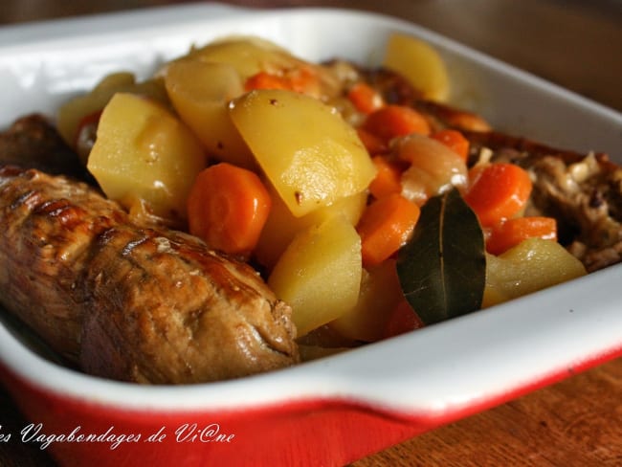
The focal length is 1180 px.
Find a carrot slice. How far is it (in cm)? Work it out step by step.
Location: (228, 208)
Endpoints: (218, 164), (238, 254)
Size in the image = √((238 - 218)² + (254 - 164)²) = 92 px
Actual size ≈ 2.7 cm
Distance from the camera = focal length · actual size / size in the image = 1180 · 2.7 / 92 = 34.6 cm
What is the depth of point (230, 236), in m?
0.341
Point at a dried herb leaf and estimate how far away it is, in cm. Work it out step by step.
Location: (444, 260)
Endpoints: (437, 322), (452, 189)
Size in the image = √((452 - 437)² + (322 - 189)²) = 134 px
Actual size ≈ 3.7 cm
Distance from the camera = focal length · actual size / size in the image = 1180 · 3.7 / 134 = 32.6 cm
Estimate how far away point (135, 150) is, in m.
0.361
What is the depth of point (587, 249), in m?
0.360
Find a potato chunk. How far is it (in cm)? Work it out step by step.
Location: (302, 147)
Endpoints: (239, 98), (360, 191)
Size in the image = √((360 - 239)² + (191 - 98)²) = 153 px
Actual size ≈ 4.4 cm
Distance from the camera = focal length · actual size / size in the image = 1180 · 4.4 / 153 = 33.9 cm
